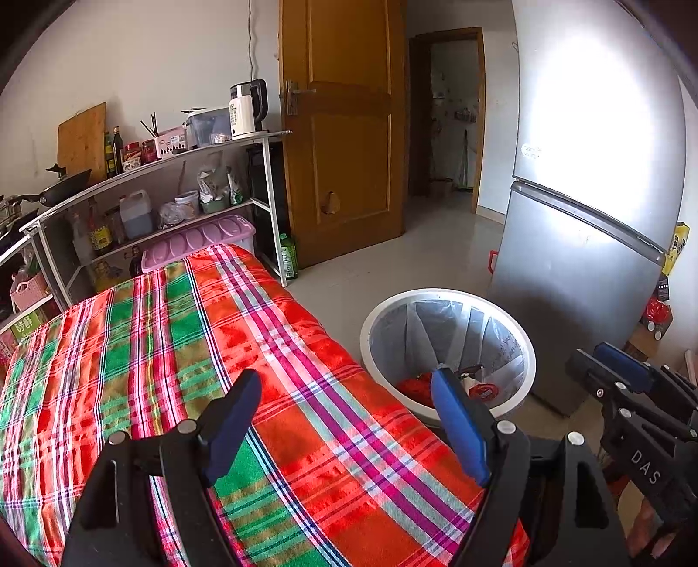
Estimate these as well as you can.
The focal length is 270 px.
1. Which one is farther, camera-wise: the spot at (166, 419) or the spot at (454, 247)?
My answer is the spot at (454, 247).
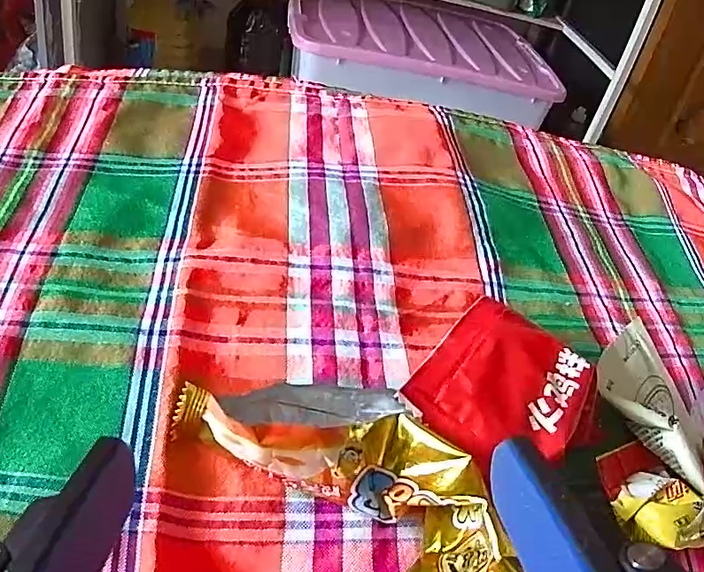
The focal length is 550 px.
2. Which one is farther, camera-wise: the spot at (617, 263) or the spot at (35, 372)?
My answer is the spot at (617, 263).
